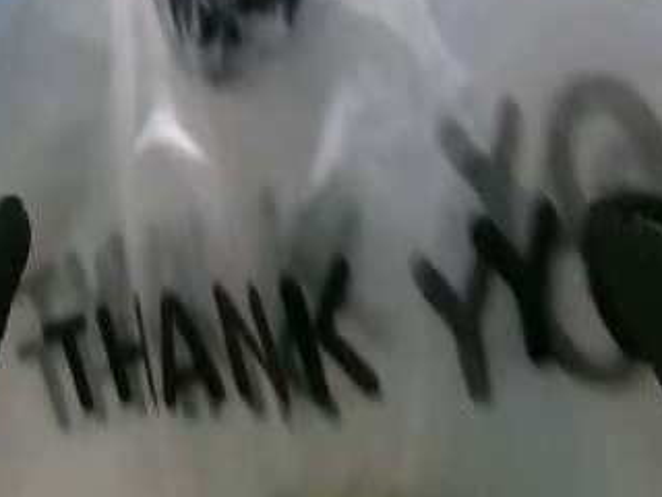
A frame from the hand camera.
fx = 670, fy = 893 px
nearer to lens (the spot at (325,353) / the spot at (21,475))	The spot at (325,353).
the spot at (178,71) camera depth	182 mm.
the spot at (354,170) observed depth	164 mm.
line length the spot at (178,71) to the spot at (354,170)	56 mm.
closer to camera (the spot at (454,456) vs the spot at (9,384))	The spot at (454,456).
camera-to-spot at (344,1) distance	157 mm.
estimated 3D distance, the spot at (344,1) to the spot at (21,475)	189 mm.
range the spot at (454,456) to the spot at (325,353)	37 mm.
